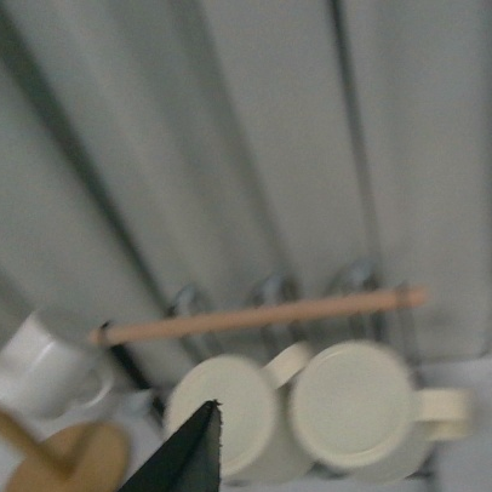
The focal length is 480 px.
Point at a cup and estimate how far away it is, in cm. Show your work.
Position in the image: (361, 418)
Edge pixels: (347, 472), (405, 365)
Size in pixels = √((405 − 347)² + (472 − 365)²) = 122 px
Real size ≈ 7.4 cm
Distance = focal length × real size ÷ size in pixels = 480 × 7.4 ÷ 122 = 29.1 cm
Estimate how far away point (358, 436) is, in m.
0.28
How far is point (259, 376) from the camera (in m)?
0.31
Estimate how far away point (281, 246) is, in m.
0.37
